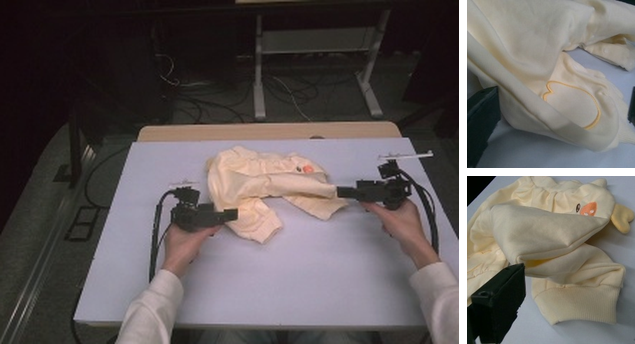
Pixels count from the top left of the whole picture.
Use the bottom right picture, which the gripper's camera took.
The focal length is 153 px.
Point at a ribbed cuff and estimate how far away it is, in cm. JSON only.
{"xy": [581, 305], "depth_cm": 14.6}
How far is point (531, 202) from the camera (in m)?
0.289
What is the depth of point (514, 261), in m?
0.095
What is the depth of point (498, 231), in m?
0.141
